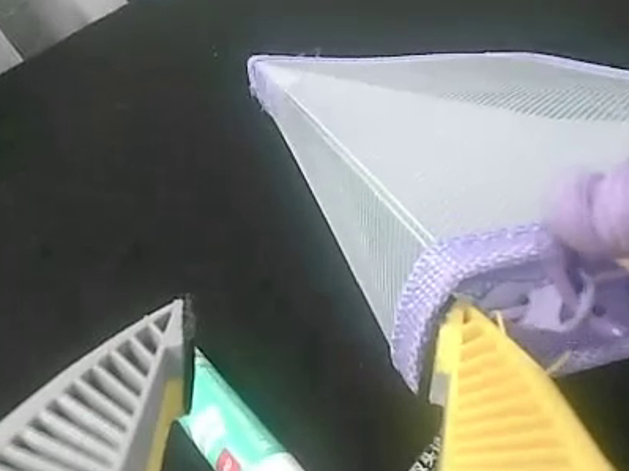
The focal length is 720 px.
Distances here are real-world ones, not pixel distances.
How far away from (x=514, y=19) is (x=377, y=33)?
0.075 meters

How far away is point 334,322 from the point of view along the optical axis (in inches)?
10.63

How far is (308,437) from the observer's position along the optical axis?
23.8cm

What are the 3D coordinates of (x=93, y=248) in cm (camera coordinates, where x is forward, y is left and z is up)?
(33.9, 10.7, -0.6)

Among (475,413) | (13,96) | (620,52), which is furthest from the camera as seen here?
(13,96)

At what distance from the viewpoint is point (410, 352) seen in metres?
0.141

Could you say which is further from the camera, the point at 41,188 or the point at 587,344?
the point at 41,188

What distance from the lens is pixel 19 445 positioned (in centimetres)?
9.2

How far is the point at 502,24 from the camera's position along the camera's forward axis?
38.6 cm

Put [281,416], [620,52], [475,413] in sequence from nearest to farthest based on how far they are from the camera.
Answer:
[475,413] → [281,416] → [620,52]

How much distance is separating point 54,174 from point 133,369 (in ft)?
1.038

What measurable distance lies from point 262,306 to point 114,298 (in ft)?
0.237

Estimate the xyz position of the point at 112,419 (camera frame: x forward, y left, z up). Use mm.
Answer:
(98, 28, -25)

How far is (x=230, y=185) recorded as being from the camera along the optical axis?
0.346 meters

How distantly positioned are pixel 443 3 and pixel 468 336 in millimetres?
337

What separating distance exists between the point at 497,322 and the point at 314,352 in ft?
0.452

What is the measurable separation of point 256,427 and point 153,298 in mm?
99

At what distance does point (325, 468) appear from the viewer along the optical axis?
9.00 inches

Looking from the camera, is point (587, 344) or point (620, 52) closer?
point (587, 344)

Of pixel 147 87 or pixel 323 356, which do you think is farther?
pixel 147 87

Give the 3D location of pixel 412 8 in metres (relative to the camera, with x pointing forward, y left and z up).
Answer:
(0.425, -0.058, 0.135)

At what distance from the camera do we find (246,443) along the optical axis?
220 mm

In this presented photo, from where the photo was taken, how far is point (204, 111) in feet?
1.323
